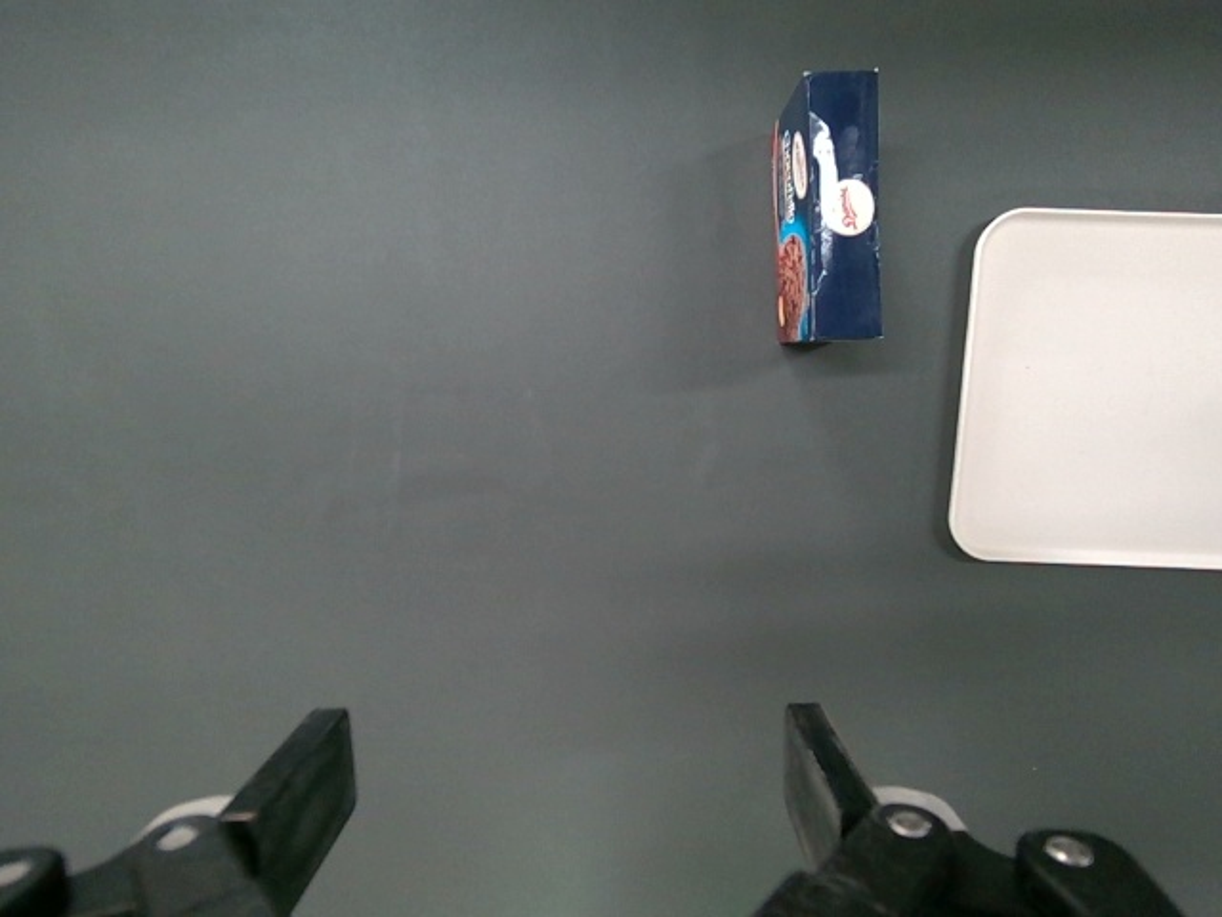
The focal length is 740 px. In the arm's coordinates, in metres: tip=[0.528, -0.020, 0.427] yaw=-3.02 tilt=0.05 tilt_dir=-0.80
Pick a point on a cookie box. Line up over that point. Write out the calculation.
Cookie box: pixel (833, 209)
Going straight down, the gripper lands at: (615, 471)
Offset right in the image: about 0.134 m
Offset up in the image: about 0.170 m
Image right, in the arm's axes = (cos(yaw), sin(yaw)) = (cos(-3.02), sin(-3.02)) = (-0.993, -0.121)
Image up, in the arm's axes = (-sin(yaw), cos(yaw)) = (0.121, -0.993)
Move = offset right * image right + offset up * image up = 0.134 * (-0.993, -0.121) + 0.170 * (0.121, -0.993) = (-0.112, -0.185) m
Target = tip + move = (0.528, -0.020) + (-0.112, -0.185) = (0.416, -0.205) m
Distance to move = sqrt((-0.112)^2 + (-0.185)^2) = 0.216 m
Already lined up (within 0.02 m)? 0.216 >= 0.02, so no
